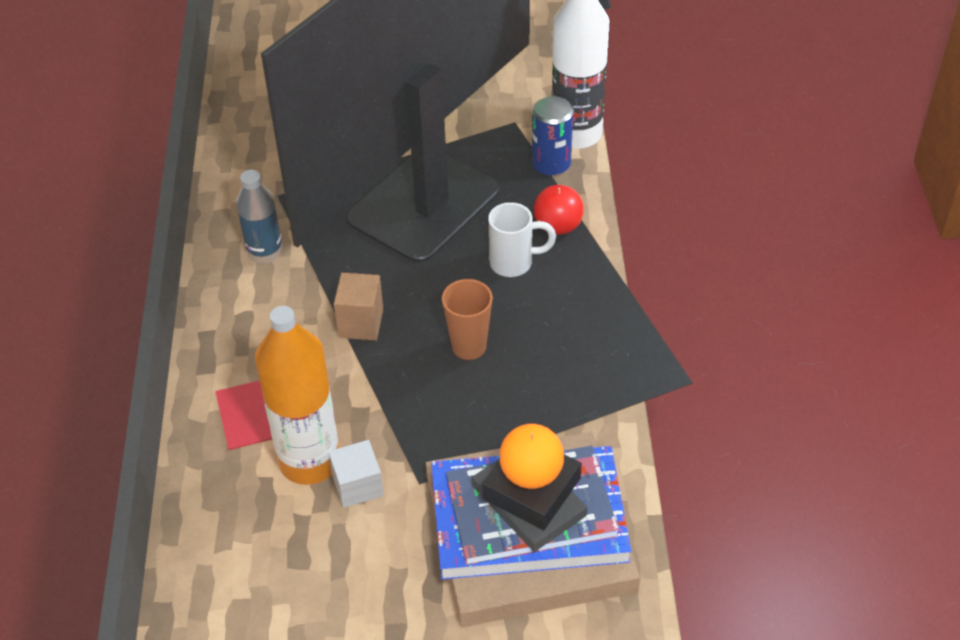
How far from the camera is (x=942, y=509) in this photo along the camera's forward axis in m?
2.663

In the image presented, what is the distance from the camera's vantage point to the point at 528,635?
6.045 ft

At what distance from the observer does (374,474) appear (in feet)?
6.365

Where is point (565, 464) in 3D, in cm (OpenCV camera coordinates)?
(10.9, 18.5, 184.2)

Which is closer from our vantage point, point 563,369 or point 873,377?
point 563,369

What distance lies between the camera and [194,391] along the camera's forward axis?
2.111m

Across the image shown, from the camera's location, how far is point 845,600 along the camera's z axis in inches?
100.15

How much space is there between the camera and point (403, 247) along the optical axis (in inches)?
89.60

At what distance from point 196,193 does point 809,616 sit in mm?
1285

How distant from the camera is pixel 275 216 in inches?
87.75

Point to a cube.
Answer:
(356, 473)

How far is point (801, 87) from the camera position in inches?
135.48

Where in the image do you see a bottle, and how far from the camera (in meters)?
(297, 399), 1.853 meters

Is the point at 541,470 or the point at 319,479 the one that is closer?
the point at 541,470

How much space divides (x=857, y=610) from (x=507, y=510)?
0.974 m

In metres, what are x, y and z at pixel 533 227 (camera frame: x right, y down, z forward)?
(0.082, -0.142, 2.201)

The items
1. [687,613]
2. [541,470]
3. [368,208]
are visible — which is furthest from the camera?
[687,613]

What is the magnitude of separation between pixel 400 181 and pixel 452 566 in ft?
2.529

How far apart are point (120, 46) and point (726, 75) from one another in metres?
1.501
